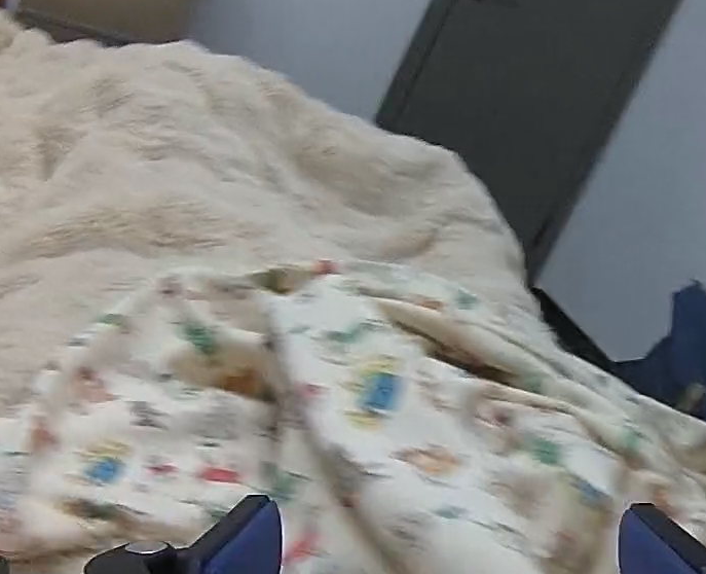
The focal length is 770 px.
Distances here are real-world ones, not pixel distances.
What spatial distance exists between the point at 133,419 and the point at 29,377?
0.379 feet

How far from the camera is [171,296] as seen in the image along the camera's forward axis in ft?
1.190

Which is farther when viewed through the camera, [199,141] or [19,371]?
[199,141]

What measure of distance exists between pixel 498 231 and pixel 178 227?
48.8 centimetres

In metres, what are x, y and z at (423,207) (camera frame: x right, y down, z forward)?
(0.082, -0.093, 0.898)

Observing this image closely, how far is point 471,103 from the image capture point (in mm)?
2295

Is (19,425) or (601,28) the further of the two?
(601,28)

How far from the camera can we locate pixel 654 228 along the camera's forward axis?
2098 millimetres

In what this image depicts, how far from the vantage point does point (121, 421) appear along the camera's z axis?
0.296 meters

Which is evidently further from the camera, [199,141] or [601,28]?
[601,28]

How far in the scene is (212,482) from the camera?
0.285 metres

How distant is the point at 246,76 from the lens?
831 millimetres

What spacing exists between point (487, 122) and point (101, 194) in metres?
1.917

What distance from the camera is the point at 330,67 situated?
85.12 inches

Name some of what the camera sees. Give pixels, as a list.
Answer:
- crumpled printed garment [311,427]

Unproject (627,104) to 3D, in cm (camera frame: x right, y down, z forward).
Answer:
(89.0, -61.5, 238.7)

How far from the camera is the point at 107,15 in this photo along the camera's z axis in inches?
61.38

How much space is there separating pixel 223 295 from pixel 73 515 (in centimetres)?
14.9
